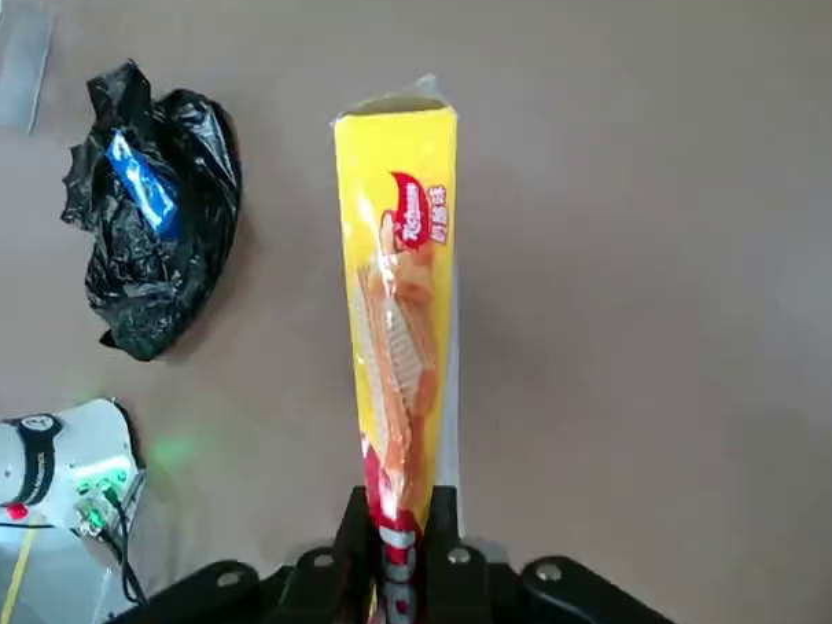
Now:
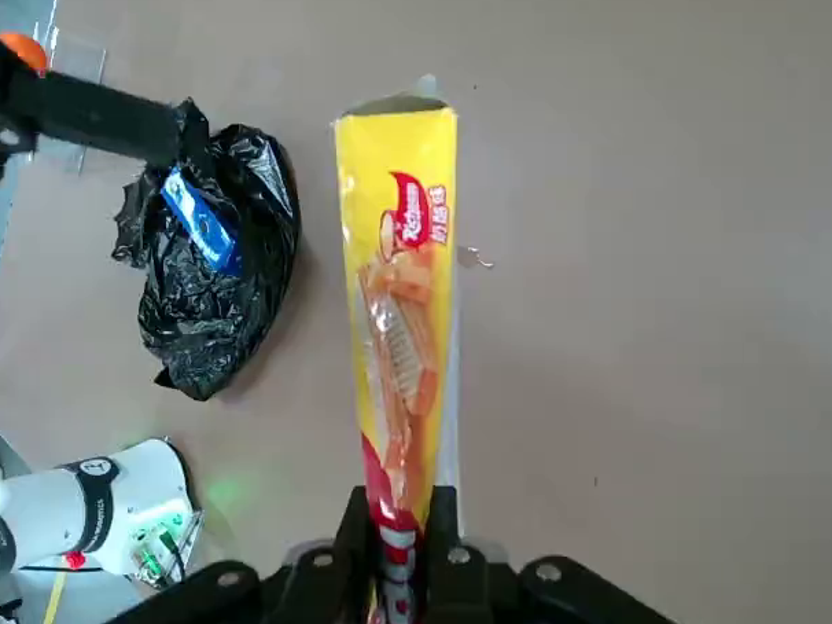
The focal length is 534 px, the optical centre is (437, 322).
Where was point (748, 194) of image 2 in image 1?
[650, 172]
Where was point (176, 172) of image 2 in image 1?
[120, 135]
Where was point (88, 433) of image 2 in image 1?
[38, 393]
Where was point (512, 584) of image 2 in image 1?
on the gripper
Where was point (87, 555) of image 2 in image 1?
[29, 508]
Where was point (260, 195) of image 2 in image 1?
[201, 161]
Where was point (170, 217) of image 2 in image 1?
[118, 181]
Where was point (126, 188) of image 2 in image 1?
[73, 150]
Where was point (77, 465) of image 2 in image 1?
[19, 420]
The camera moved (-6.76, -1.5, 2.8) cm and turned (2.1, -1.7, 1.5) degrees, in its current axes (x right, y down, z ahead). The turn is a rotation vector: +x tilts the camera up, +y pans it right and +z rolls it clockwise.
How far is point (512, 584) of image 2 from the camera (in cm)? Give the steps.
In image 1: it moves with the camera, so can't triangulate
Depth by eye ≈ 10.7 cm
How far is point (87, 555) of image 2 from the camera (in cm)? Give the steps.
In image 1: (29, 508)
Lens distortion: small
Without the rotation = (29, 508) rotated by (-2.1, 1.7, -1.5) degrees = (53, 536)
Disparity in x = 53 - 87 = -34 px
Pixels from centre = 53 - 437 = -384 px
Depth = (focal length × move right - pixels from centre × move ahead) / disparity = (534 × (-6.76) - (-384) × 2.8) / (-34) = (-3609.84 - (-1075.2)) / (-34) = -2534.64 / (-34) = 74.5 cm
